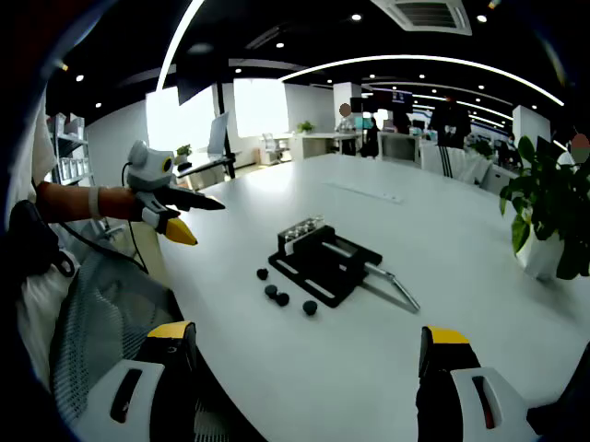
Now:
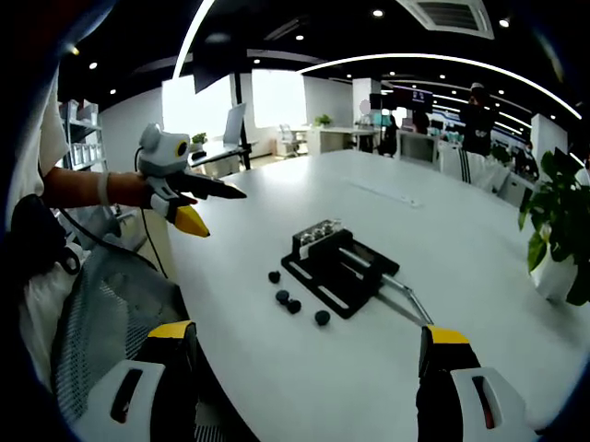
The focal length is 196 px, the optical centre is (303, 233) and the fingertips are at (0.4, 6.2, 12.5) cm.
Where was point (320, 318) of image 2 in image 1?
[308, 308]
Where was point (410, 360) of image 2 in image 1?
[400, 343]
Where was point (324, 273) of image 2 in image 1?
[310, 268]
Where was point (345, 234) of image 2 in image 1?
[327, 230]
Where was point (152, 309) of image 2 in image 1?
[147, 313]
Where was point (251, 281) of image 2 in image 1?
[240, 279]
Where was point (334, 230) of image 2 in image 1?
[316, 227]
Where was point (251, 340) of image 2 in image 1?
[243, 333]
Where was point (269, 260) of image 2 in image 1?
[256, 259]
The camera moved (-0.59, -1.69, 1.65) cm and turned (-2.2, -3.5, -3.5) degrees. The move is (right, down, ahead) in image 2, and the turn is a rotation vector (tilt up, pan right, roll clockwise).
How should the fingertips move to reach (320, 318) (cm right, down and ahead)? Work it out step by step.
Same point in image 1: (308, 308)
Lens distortion: too large to triangulate
Estimated depth ~ 22.3 cm
Right of the camera ~ 2.1 cm
Down from the camera ~ 10.3 cm
Offset = (right, down, depth) - fingertips = (2.1, 10.3, 22.3) - (0.4, 6.2, 12.5) = (1.7, 4.1, 9.8) cm
Between the fingers? no
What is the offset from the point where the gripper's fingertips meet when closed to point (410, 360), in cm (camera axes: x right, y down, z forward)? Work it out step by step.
Same point in image 1: (400, 343)
Lens distortion: too large to triangulate
Estimated depth ~ 16.8 cm
Right of the camera ~ 12.6 cm
Down from the camera ~ 14.9 cm
Offset = (right, down, depth) - fingertips = (12.6, 14.9, 16.8) - (0.4, 6.2, 12.5) = (12.2, 8.7, 4.3) cm
Between the fingers? no
